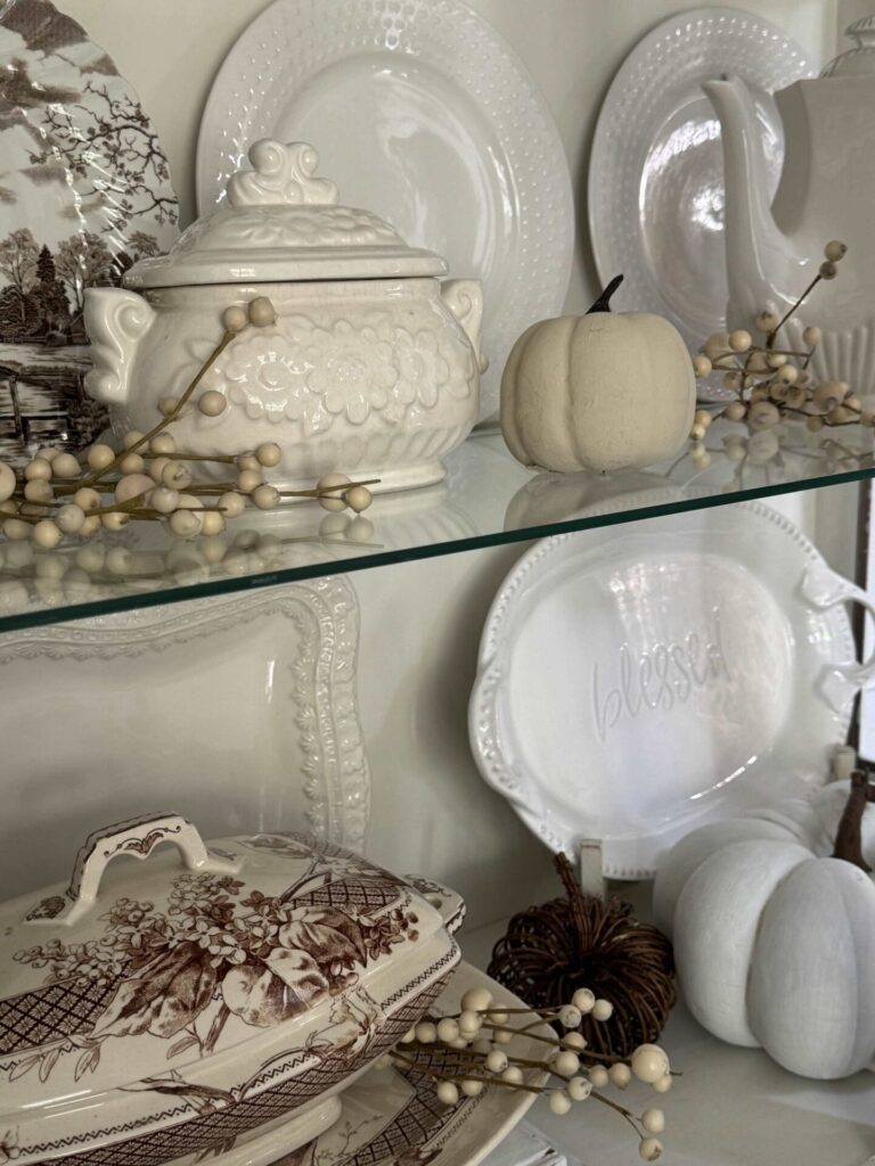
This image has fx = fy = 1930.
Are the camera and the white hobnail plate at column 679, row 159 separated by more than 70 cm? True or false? True
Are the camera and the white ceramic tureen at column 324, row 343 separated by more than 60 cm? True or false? True
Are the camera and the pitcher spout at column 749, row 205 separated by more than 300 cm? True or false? False
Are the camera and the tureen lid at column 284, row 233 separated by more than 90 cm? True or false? True
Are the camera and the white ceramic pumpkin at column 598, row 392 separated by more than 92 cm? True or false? True
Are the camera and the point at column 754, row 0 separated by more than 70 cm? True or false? True
